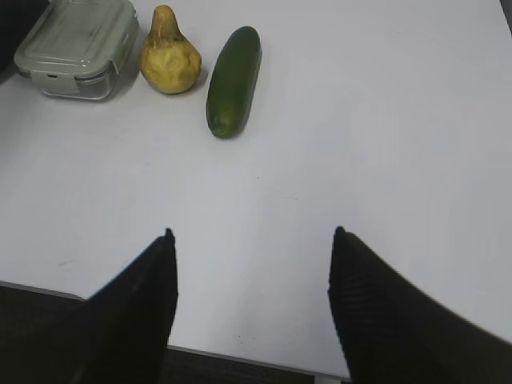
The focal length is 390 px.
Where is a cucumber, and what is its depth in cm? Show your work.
Location: (234, 78)
Edges: (211, 77), (254, 87)
Size in pixels = sqrt((254 - 211)^2 + (87 - 77)^2) = 44 px
Real size: about 5.0 cm
Depth = focal length * real size / size in pixels = 390 * 5.0 / 44 = 44.3 cm
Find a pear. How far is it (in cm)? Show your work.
Location: (170, 56)
Edges: (140, 68), (187, 39)
Size in pixels = sqrt((187 - 140)^2 + (68 - 39)^2) = 55 px
Real size: about 6.0 cm
Depth = focal length * real size / size in pixels = 390 * 6.0 / 55 = 42.5 cm
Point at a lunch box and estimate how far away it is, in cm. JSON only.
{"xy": [78, 46], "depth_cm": 41.1}
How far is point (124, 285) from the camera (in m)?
0.087
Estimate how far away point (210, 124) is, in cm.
40.4
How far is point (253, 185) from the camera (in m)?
0.390
